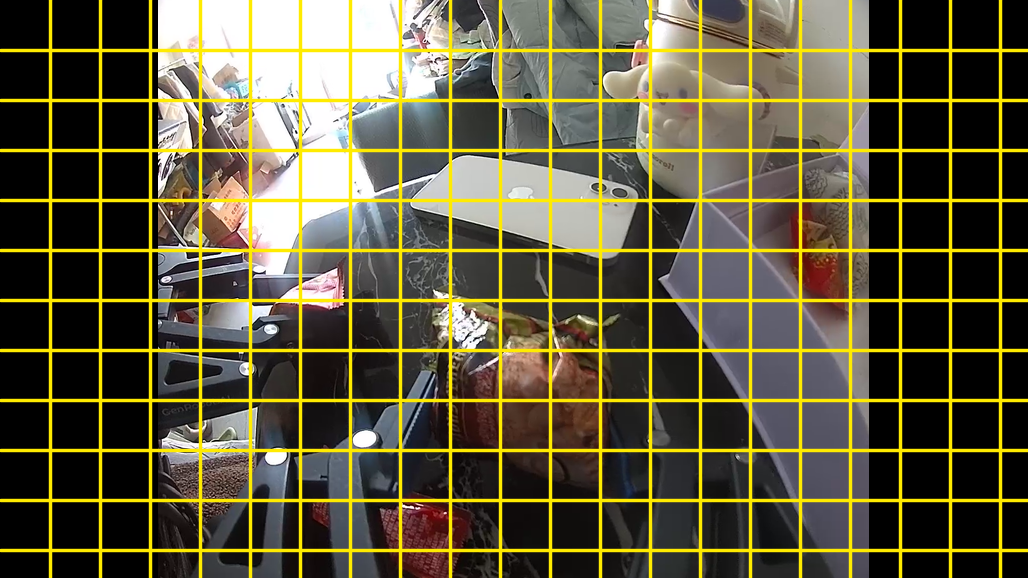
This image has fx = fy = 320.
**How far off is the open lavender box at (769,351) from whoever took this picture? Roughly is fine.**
90 mm

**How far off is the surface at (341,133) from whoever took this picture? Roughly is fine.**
1861 mm

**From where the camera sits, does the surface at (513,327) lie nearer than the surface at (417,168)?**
Yep

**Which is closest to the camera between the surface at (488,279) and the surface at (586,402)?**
The surface at (586,402)

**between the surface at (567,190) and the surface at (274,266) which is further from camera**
The surface at (274,266)

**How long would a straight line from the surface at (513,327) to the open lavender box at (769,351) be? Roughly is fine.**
100 mm

